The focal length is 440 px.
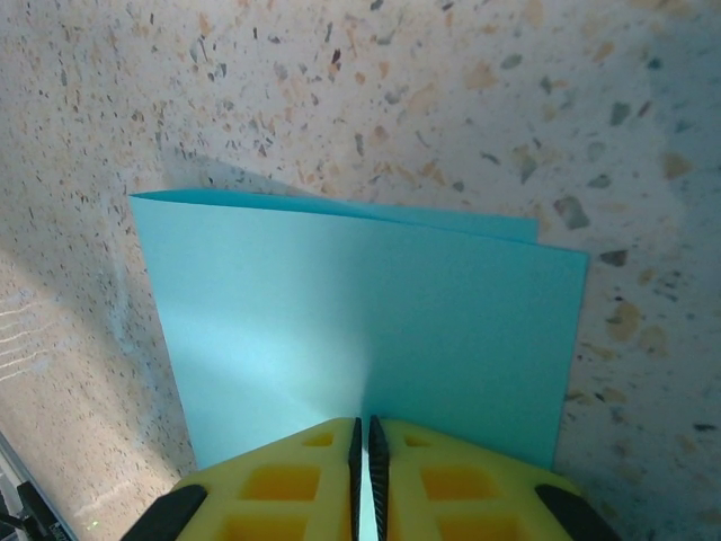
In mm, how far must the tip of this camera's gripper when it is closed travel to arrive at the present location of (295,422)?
22

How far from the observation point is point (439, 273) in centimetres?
7.1

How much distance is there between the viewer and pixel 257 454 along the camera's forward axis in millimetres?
72

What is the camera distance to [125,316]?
0.530 ft

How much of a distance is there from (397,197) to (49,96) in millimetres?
143

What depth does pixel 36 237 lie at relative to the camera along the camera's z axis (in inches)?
7.87

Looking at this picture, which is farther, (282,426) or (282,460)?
(282,426)

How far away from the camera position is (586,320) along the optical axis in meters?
0.060

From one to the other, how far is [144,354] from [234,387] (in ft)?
0.207

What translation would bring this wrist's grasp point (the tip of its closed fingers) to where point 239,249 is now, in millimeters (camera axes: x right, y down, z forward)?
(-28, -40, 4)

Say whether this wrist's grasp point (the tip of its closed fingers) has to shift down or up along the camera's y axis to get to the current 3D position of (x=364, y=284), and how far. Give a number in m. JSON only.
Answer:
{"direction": "up", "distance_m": 0.033}

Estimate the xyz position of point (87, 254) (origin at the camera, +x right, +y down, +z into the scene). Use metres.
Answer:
(-0.105, -0.008, 0.168)

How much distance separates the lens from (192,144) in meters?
0.105

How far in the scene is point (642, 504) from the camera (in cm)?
6.3

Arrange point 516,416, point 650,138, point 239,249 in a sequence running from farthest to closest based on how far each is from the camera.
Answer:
point 239,249
point 516,416
point 650,138

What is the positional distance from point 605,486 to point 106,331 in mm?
181

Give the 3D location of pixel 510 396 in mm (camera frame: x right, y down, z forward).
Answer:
(24, 19, 70)

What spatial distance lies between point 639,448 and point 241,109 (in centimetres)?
9.1

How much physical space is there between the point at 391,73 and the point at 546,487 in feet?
0.213

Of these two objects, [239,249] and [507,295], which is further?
[239,249]

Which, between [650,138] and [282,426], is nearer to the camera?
[650,138]

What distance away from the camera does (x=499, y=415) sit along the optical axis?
0.073 metres

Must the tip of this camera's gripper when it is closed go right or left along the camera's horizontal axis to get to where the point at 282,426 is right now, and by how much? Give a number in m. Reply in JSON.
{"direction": "left", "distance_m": 0.022}

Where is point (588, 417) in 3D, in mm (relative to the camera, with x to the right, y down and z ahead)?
(33, 21, 64)

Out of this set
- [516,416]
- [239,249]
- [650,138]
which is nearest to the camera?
[650,138]

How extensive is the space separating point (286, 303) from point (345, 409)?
0.026 metres

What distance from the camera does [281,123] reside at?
8.5 centimetres
